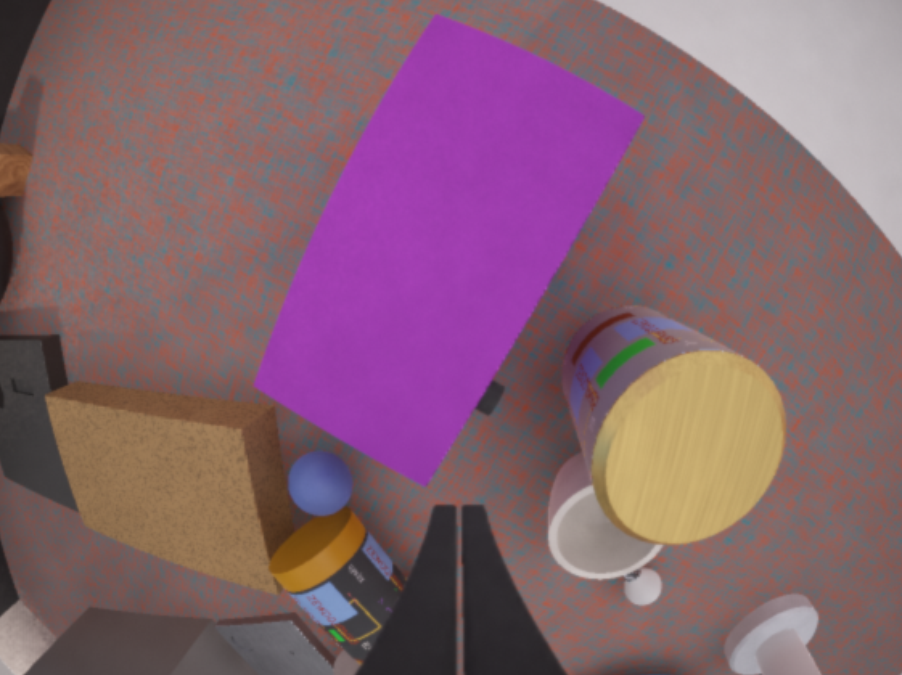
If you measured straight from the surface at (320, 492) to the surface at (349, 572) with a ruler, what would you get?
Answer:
5 centimeters
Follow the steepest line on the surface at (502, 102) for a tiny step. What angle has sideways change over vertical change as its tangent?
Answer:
90°
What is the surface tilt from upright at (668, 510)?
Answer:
90°
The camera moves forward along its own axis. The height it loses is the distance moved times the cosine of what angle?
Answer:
14°
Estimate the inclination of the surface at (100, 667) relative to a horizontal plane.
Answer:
90°
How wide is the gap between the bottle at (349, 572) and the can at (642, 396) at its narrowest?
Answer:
14 centimeters
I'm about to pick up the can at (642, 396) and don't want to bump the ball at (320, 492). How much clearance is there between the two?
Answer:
13 centimeters
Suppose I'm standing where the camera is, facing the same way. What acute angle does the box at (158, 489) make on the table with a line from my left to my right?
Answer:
1°
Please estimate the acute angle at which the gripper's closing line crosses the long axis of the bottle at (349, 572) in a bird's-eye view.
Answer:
59°
